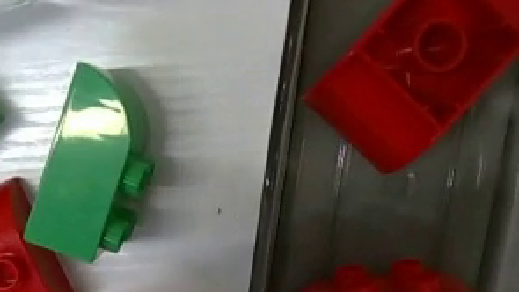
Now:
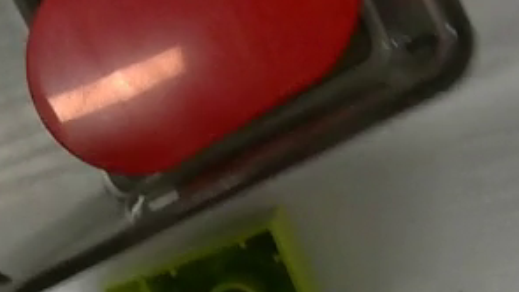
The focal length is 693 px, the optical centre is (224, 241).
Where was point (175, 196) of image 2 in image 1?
out of view
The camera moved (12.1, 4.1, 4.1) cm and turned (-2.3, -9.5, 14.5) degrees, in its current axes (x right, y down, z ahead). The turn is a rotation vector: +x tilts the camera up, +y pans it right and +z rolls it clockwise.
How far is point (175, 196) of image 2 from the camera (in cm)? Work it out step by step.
Same point in image 1: out of view, so can't triangulate
Depth by eye ≈ 16.0 cm
